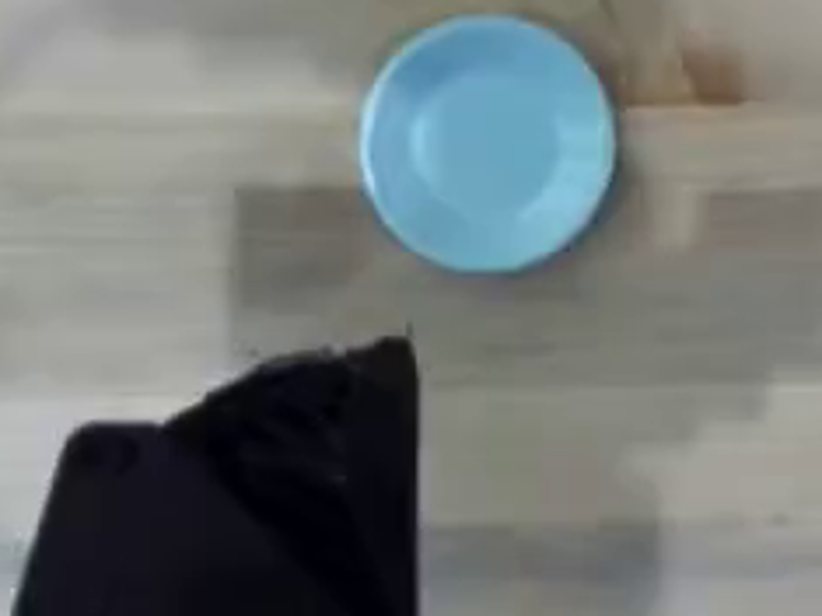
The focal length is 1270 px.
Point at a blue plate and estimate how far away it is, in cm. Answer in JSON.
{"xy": [487, 145], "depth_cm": 40.2}
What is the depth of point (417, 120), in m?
0.40
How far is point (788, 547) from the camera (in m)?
0.43
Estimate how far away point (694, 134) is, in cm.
41.1
